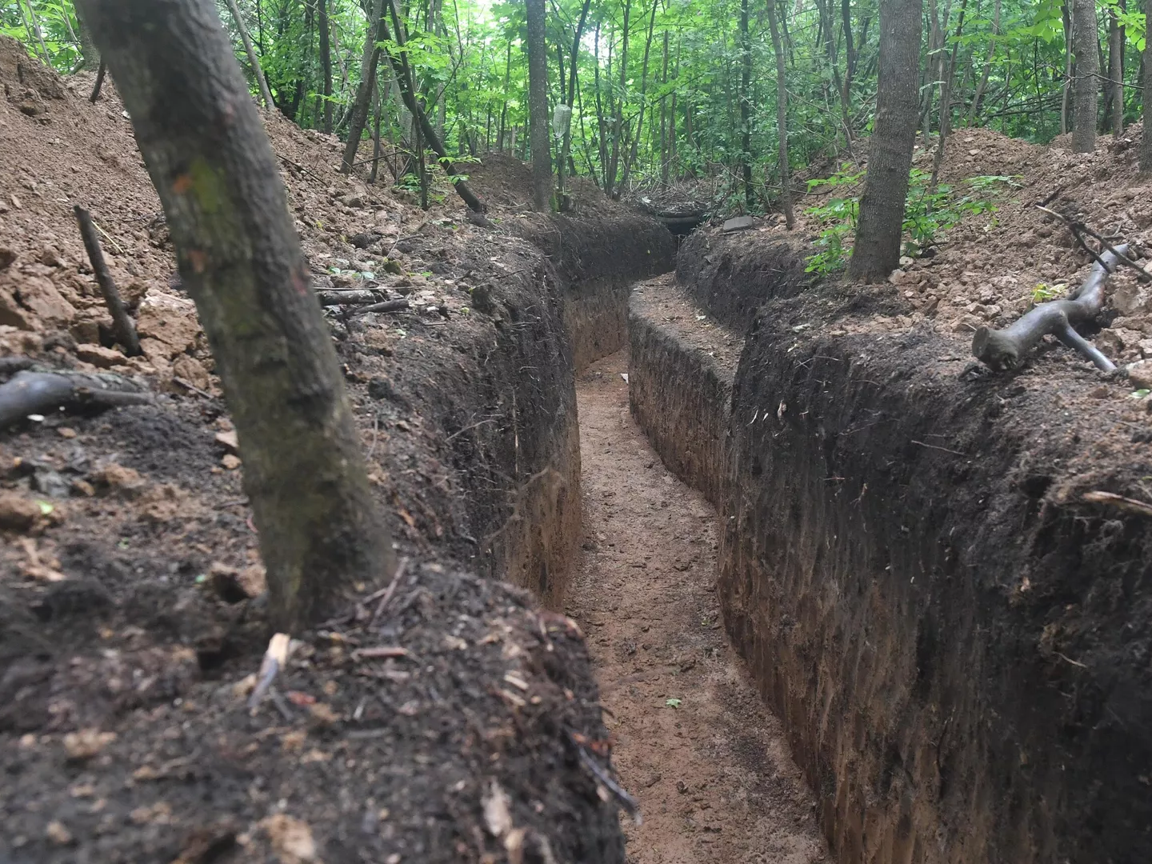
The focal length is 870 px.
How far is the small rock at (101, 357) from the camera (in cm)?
335.7
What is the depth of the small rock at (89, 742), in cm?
181.7
